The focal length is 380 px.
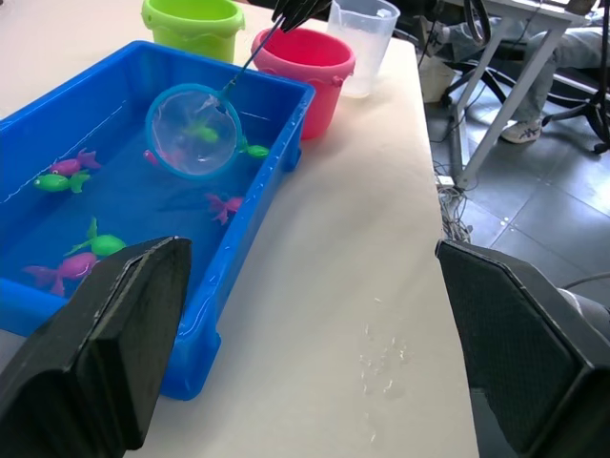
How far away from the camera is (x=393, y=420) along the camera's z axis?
0.21 metres

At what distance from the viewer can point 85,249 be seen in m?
0.24

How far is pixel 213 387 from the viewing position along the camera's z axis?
200 mm

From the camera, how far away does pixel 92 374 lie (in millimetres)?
54

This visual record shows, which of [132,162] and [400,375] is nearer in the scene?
[400,375]

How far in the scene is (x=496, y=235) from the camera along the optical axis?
1343 mm

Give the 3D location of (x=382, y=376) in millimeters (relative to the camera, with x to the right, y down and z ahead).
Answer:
(46, 88, 224)

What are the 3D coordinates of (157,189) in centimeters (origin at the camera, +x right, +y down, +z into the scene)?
(-11.6, -3.2, 29.0)

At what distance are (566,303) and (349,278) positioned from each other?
21.4 cm

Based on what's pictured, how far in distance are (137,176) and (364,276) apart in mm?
196

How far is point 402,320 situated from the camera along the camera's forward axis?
0.26 metres

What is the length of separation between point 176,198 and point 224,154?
0.165ft

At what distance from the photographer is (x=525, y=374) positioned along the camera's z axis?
0.06 meters

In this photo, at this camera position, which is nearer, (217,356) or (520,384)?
(520,384)

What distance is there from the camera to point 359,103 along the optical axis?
1.616 feet

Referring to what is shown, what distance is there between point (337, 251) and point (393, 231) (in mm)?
62

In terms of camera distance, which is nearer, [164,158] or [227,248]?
[227,248]

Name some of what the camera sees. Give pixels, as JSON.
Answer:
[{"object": "clear cup", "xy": [366, 42]}]
